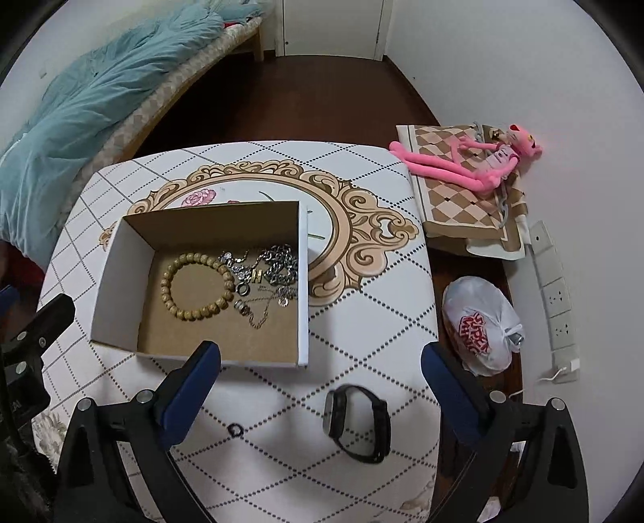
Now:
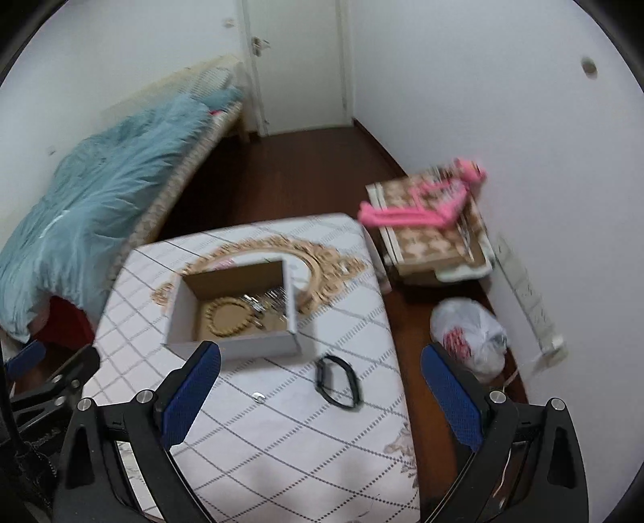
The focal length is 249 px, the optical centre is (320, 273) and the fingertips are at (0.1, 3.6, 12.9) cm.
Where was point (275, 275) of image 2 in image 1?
[276, 225]
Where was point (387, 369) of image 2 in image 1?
[428, 403]
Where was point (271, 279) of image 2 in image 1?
[269, 231]
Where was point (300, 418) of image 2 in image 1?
[295, 464]
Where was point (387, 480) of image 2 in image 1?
out of view
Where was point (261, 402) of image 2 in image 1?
[237, 434]
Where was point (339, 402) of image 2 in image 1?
[355, 452]
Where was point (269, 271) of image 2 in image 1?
[268, 218]
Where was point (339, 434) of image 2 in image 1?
[348, 488]
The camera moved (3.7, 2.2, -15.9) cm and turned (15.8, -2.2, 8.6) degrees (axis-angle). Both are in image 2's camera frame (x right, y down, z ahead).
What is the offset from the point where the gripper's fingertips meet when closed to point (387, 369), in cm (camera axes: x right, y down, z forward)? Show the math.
Match in image 1: (428, 403)
Lens distortion: too large to triangulate
Depth ≈ 30.7 cm
Right of the camera ≈ 9.1 cm
Down from the camera ≈ 12.9 cm
Offset = (right, down, depth) − fingertips = (9.1, 12.9, 30.7) − (0.1, 3.6, 12.9) = (9.0, 9.3, 17.8) cm
Is that point where the fingertips would close? no
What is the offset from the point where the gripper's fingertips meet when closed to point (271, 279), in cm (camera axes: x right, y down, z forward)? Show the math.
Match in image 1: (269, 231)
Lens distortion: small
Without the rotation = (269, 231) rotated by (-15.8, 2.2, -8.6) degrees = (279, 307)
Shift in y = 307 − 279 = 28 px
Pixels from centre = 307 − 273 = 34 px
Depth = (focal length × move down − pixels from centre × move ahead) / shift = (249 × 2.2 − 34 × (-15.9)) / 28 = (547.8 − (-540.6)) / 28 = 1088.4 / 28 = 38.9 cm
Right of the camera = (x − centre x) × depth / focal length = (271 − 320) × 38.9 / 249 = -7.7 cm
Down from the camera = (y − centre y) × depth / focal length = (279 − 273) × 38.9 / 249 = 0.9 cm
Offset = (right, down, depth) − fingertips = (-7.7, 0.9, 38.9) − (0.1, 3.6, 12.9) = (-7.8, -2.7, 26.0) cm
Is that point where the fingertips would close? no
